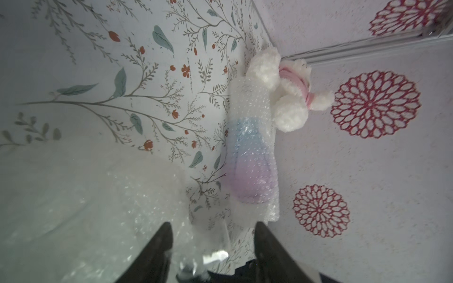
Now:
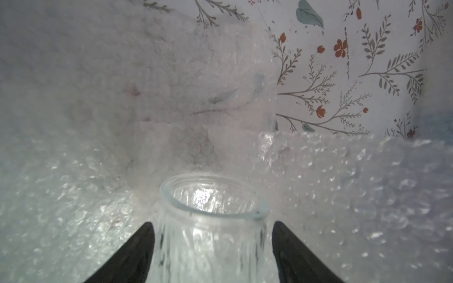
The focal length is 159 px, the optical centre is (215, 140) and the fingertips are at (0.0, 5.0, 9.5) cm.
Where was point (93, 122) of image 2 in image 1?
out of view
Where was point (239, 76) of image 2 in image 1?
[99, 72]
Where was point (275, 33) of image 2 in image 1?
[134, 44]
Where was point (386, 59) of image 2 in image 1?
[211, 85]
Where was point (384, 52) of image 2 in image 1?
[210, 80]
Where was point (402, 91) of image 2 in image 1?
[221, 106]
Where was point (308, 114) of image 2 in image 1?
[166, 115]
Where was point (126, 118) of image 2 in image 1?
out of view
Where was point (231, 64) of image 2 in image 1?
[90, 59]
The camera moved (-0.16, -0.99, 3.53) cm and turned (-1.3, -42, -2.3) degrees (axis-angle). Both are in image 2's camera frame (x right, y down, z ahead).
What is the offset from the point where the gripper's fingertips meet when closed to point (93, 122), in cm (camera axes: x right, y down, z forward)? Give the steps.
Match in image 1: out of view, so can't triangulate
Depth by eye ~ 11.5 cm
Right of the camera = (x - centre x) * depth / focal length = (93 - 215) * 11.5 / 159 = -8.8 cm
Down from the camera = (y - centre y) * depth / focal length = (122 - 140) * 11.5 / 159 = -1.3 cm
From the fingertips = (right, down, depth) - fingertips = (-8.8, -1.3, 11.5) - (0.0, 5.0, 9.5) = (-8.8, -6.3, 2.0) cm
Between the fingers? no
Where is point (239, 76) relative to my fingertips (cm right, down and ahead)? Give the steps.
Match in image 1: (99, 72)
Lens distortion: small
With the camera's turn undone = (99, 72) rotated by (1.3, 42, 2.3) degrees = (233, 79)
Parallax in x = 233 - 239 = -6 px, too small to triangulate
Depth by eye ~ 13.5 cm
Right of the camera ~ 2.0 cm
Down from the camera ~ -5.1 cm
From the fingertips = (right, down, depth) - fingertips = (2.0, -5.1, 13.5) - (0.0, 5.0, 9.5) = (2.0, -10.1, 4.0) cm
Between the fingers? no
